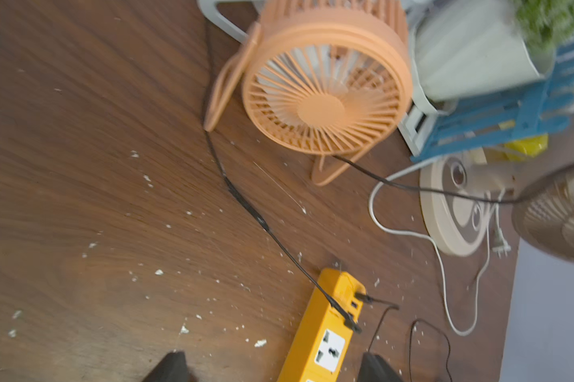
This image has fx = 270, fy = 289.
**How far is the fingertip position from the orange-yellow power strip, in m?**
About 0.211 m

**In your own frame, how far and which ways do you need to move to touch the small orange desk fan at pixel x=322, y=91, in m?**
Right: 0.040 m, up: 0.066 m, forward: 0.158 m

